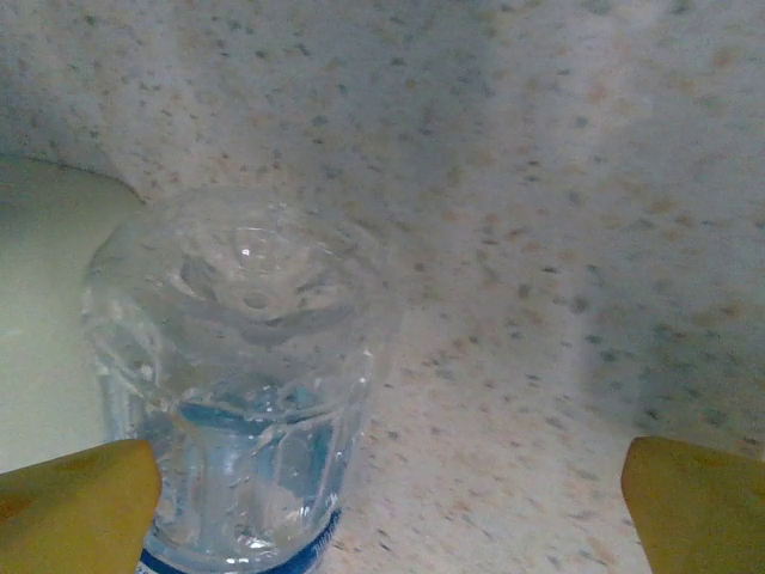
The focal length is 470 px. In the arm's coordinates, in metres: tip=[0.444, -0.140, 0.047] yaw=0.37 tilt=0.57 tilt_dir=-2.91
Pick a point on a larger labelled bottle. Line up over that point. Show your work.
Larger labelled bottle: pixel (240, 316)
Spot straight below the gripper: (460, 386)
Error right in the picture ≈ -0.051 m
Error up in the picture ≈ 0.017 m
Picture right, in the arm's axes = (cos(yaw), sin(yaw)) = (cos(0.37), sin(0.37)) = (0.932, 0.362)
Picture up, in the arm's axes = (-sin(yaw), cos(yaw)) = (-0.362, 0.932)
Move = error right × picture right + error up × picture up = -0.051 × (0.932, 0.362) + 0.017 × (-0.362, 0.932) = (-0.054, -0.003) m
New position = tip + move = (0.444, -0.140) + (-0.054, -0.003) = (0.390, -0.143) m
Length of the move = √((-0.054)² + (-0.003)²) = 0.054 m
Lined up before moving (within 0.02 m)? 0.054 ≥ 0.02, so no
